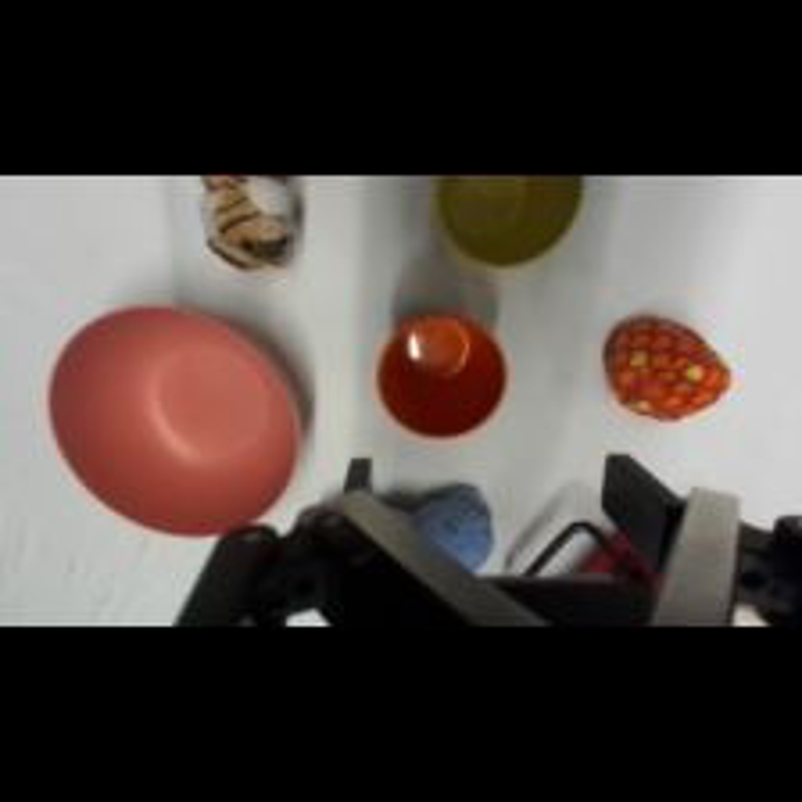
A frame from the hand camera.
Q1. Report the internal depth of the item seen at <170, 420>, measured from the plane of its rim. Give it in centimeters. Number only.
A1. 5.6

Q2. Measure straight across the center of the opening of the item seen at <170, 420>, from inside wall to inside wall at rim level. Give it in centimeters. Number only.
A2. 15.8

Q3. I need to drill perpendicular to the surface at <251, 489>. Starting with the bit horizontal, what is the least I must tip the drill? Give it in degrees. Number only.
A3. 29

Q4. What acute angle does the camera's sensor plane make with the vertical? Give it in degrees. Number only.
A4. 71

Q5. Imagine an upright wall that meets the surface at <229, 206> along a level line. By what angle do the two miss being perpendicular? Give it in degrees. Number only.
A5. 18

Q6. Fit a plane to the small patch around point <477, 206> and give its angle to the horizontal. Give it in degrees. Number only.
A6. 1

